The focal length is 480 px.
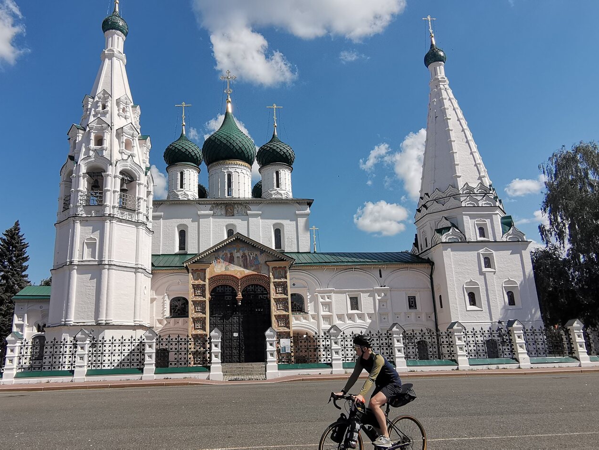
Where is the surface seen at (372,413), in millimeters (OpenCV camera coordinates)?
(631, 1667, 4355)

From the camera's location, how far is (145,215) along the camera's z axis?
22.7 m

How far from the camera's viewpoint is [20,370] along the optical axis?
16055 millimetres

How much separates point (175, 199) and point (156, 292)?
6880mm

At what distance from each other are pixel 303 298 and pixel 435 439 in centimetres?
1912

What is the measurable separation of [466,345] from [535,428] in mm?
14169

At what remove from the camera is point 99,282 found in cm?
1998

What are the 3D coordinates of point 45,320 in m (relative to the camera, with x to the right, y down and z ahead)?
(-12.55, 4.69, 22.70)

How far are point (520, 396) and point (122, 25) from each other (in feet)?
82.2

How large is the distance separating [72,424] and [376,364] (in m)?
4.89

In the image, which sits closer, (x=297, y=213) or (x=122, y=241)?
(x=122, y=241)

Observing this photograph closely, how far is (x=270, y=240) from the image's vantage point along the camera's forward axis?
91.4ft

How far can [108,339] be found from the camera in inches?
765

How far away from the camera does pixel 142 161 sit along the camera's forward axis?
2350cm

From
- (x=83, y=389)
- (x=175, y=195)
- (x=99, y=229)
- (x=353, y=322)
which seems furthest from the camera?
(x=175, y=195)

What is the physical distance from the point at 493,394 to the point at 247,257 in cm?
1487

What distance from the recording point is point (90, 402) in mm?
9685

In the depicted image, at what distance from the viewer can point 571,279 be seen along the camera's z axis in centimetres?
2925

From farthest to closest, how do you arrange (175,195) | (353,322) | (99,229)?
(175,195) → (353,322) → (99,229)

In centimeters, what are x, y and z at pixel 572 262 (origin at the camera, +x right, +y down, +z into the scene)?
(1561, 217, 2935)

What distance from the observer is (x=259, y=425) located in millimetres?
6480

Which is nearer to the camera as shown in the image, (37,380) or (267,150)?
(37,380)
